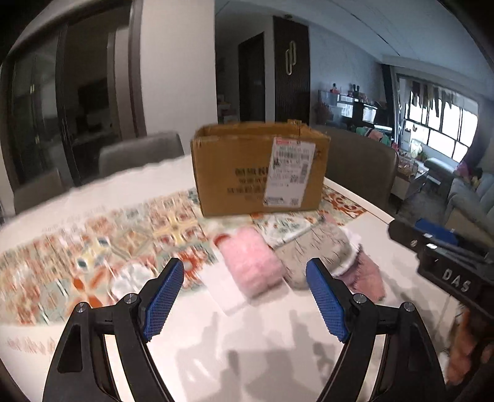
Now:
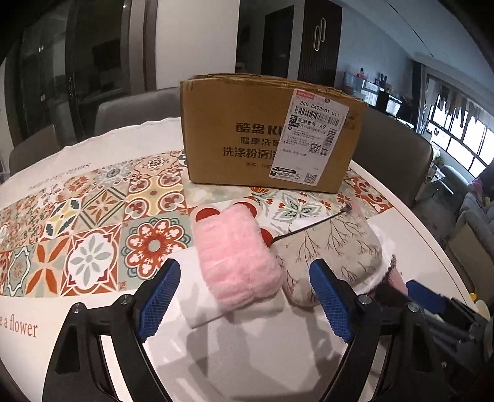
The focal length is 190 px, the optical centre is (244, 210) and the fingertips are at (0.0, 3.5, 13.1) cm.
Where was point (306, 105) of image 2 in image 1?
[283, 149]
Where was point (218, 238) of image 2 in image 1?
[240, 251]
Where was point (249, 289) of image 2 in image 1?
[264, 281]
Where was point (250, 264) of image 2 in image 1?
[262, 265]
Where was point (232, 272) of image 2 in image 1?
[251, 273]
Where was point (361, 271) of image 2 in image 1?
[335, 256]
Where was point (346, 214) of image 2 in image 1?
[322, 223]
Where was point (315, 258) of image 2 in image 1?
[306, 256]
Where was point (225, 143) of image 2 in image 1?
[228, 184]
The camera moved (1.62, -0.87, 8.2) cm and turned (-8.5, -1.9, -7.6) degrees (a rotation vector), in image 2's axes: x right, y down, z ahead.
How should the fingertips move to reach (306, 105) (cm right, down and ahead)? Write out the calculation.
In image 1: (283, 149)
Lens distortion: too large to triangulate
Estimated depth: about 18.3 cm
Right of the camera: about 7.0 cm
Down from the camera: about -11.9 cm
From the fingertips = (right, down, depth) - fingertips = (7.0, -11.9, 18.3) - (0.0, 3.5, 13.1) = (7.0, -15.4, 5.2) cm
If I closed now, would that point be between the fingertips? no
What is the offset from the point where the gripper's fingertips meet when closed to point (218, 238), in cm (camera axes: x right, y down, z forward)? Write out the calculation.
In image 1: (240, 251)
Lens distortion: small
Corrected for the turn = (240, 251) rotated by (8.5, 1.9, 7.6) degrees = (243, 222)
Disparity in x = 243 - 218 = 25 px
Pixels from centre = 243 - 244 = -1 px
Depth = (focal length * move right - pixels from centre * move ahead) / disparity = (190 * 1.62 - (-1) * 8.2) / 25 = (307.8 - (-8.2)) / 25 = 316 / 25 = 12.6 cm
Right of the camera = (x - centre x) * depth / focal length = (218 - 244) * 12.6 / 190 = -1.7 cm
Down from the camera = (y - centre y) * depth / focal length = (238 - 210) * 12.6 / 190 = 1.9 cm
From the fingertips = (right, down, depth) - fingertips = (-1.7, 1.9, 12.6) - (0.0, 3.5, 13.1) = (-1.7, -1.6, -0.5) cm
If I closed now, would that point be between the fingertips? maybe
